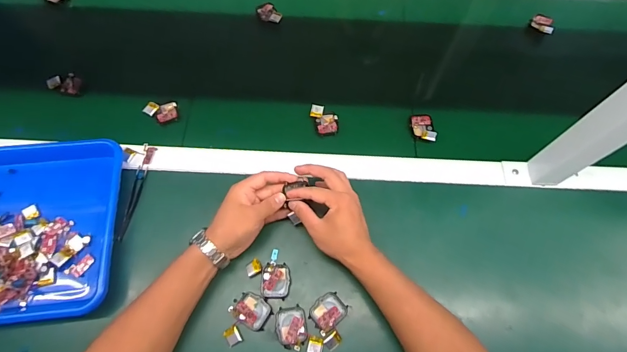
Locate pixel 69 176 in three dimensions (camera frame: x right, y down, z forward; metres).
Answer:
(-0.364, 0.001, 0.527)

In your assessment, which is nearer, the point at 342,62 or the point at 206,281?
the point at 206,281

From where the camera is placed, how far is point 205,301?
463 mm

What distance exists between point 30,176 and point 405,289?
0.561 m

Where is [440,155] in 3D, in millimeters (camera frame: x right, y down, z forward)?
(284, -47, 785)

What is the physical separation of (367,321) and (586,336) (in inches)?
10.91

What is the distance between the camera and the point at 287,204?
477mm

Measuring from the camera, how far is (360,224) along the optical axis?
0.445m

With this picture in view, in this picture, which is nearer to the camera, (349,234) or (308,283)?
(349,234)

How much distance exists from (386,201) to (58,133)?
0.555m

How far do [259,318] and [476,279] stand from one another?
0.997 ft

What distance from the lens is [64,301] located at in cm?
45.5

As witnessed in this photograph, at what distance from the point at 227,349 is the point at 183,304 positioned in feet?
0.279

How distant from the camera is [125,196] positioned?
20.41 inches

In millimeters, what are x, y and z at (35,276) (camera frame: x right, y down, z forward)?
(-362, 131, 459)

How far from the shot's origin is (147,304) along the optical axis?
16.11 inches

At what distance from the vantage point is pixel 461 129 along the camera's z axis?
0.766 meters

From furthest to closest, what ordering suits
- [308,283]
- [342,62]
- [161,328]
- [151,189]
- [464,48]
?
[342,62], [464,48], [151,189], [308,283], [161,328]

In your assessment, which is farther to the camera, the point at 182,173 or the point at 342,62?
the point at 342,62

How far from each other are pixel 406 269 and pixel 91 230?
0.449 meters

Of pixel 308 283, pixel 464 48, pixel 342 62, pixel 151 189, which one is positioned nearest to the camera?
pixel 308 283

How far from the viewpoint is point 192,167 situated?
0.560 m

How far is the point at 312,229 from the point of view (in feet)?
1.455
